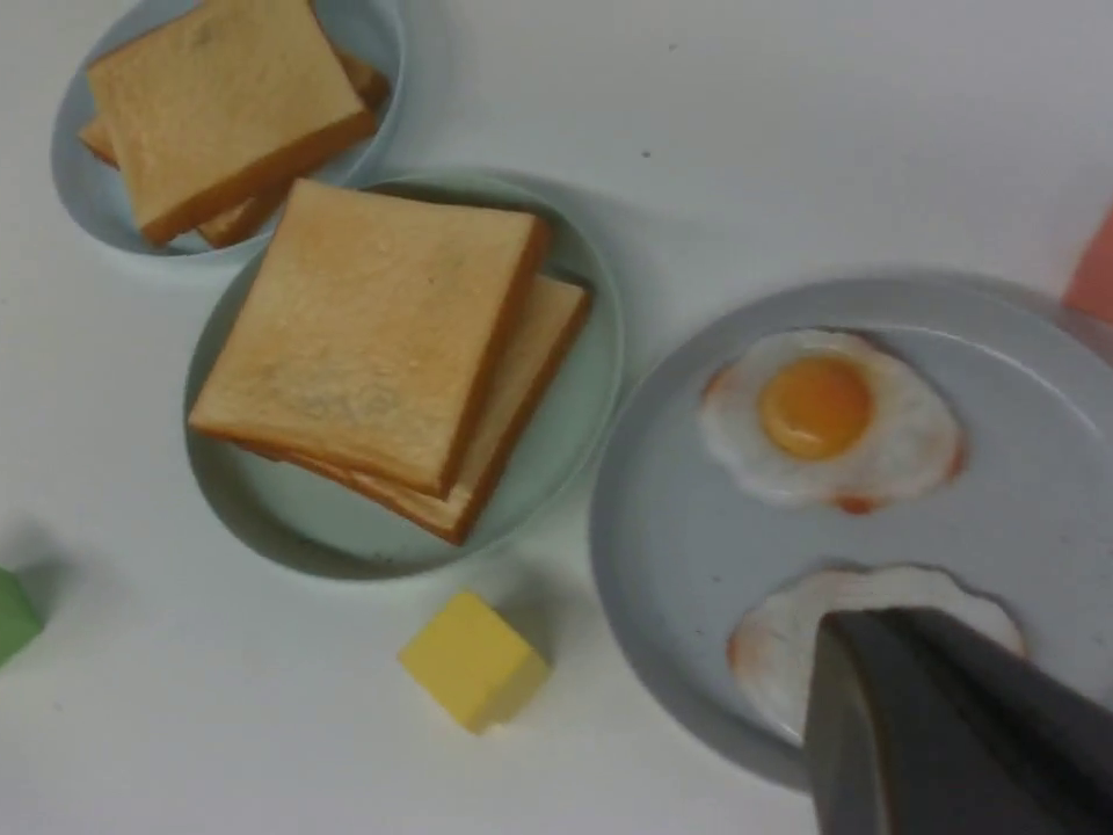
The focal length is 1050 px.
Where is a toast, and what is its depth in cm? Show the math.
Location: (350, 375)
Endpoints: (317, 459), (420, 202)
Span in pixels = sqrt((420 - 317)^2 + (459 - 202)^2) = 277 px
Real span ≈ 10.9 cm
Distance from the camera = focal length * real span / span in pixels = 1050 * 10.9 / 277 = 41.3 cm
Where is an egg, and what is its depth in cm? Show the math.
Location: (830, 430)
Endpoints: (825, 502), (841, 333)
Span in pixels = sqrt((841 - 825)^2 + (502 - 333)^2) = 170 px
Real span ≈ 6.4 cm
Distance from the camera = focal length * real span / span in pixels = 1050 * 6.4 / 170 = 39.5 cm
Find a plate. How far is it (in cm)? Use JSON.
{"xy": [1052, 529], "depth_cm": 34.9}
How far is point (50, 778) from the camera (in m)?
0.41
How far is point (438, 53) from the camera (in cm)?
50.8
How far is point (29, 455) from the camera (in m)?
0.48
